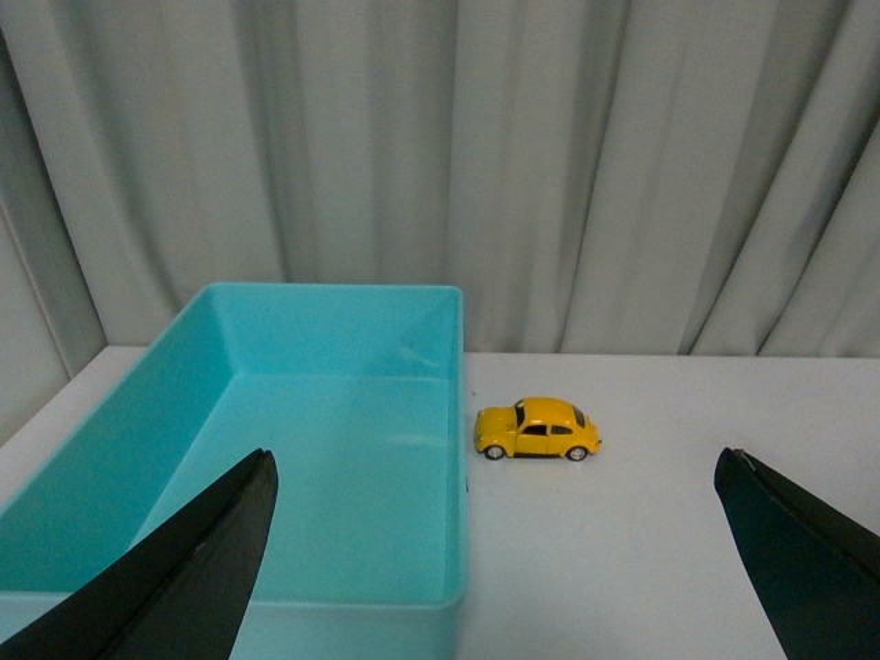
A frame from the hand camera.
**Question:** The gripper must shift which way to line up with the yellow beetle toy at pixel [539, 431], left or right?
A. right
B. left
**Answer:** A

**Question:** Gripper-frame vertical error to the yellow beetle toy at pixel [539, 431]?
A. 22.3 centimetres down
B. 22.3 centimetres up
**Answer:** A

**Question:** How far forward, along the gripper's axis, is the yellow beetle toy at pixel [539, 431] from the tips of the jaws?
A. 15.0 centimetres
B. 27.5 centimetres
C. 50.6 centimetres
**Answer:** B

